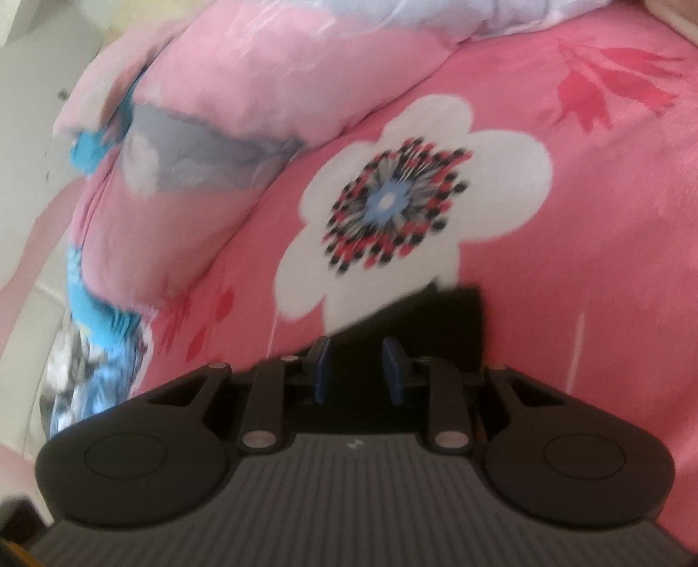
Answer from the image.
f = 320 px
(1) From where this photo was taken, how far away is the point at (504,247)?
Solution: 16.6 cm
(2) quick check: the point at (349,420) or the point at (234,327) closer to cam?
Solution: the point at (349,420)
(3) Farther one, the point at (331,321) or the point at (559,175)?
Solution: the point at (331,321)
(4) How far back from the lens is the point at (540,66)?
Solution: 21.2 cm
